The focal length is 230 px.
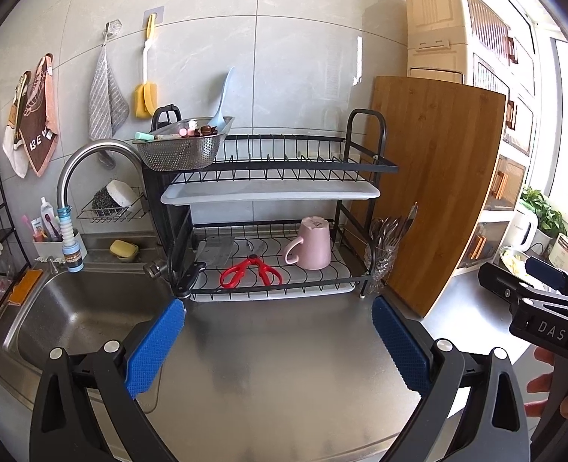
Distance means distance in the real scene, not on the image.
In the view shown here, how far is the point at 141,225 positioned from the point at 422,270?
2.499 feet

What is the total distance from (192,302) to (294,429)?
337mm

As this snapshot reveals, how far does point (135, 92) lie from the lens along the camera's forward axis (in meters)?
0.378

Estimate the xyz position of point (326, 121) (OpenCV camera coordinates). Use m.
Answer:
(0.107, -0.274, 0.529)

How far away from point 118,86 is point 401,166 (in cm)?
72.2

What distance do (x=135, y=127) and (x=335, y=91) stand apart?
1.675 ft

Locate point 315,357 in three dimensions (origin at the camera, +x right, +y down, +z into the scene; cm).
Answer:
(5.8, 22.9, 37.3)

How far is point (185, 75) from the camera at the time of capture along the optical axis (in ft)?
1.357

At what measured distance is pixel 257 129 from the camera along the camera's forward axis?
51.8 cm

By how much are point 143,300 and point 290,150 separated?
0.532m

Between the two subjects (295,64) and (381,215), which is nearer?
(295,64)

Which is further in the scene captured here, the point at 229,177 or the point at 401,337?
the point at 229,177

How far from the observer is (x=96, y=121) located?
361 mm

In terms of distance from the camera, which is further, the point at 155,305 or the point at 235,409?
the point at 155,305

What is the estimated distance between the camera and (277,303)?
1.586 feet

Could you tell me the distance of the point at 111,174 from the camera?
49.2 cm

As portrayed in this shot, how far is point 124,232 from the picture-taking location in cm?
60.0

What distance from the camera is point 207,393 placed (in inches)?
11.58

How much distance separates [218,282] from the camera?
474mm

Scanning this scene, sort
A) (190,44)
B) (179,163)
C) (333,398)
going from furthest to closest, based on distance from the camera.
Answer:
1. (190,44)
2. (333,398)
3. (179,163)

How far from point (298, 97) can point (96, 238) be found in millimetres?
742

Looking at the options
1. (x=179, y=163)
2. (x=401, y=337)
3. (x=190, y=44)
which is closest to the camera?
(x=401, y=337)

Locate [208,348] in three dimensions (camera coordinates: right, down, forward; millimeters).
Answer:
(-139, 217, 373)
